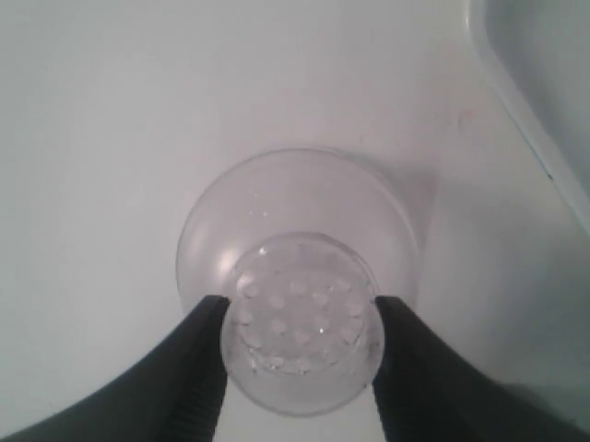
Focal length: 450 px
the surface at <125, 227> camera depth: 189mm
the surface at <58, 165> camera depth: 184mm
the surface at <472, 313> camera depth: 204mm
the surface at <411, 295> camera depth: 201mm
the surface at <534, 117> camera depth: 191mm
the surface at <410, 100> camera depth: 191mm
